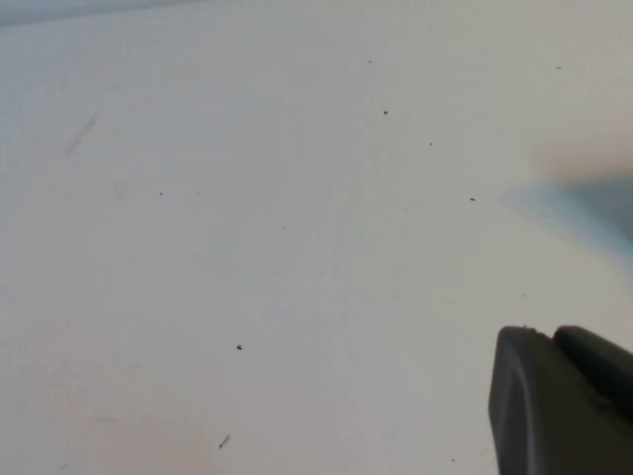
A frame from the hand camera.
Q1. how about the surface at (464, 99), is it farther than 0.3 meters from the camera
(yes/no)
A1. yes

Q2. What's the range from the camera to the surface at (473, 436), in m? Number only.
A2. 0.26

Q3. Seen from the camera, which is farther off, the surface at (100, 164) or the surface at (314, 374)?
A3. surface at (100, 164)

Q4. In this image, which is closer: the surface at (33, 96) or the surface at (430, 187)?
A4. surface at (430, 187)

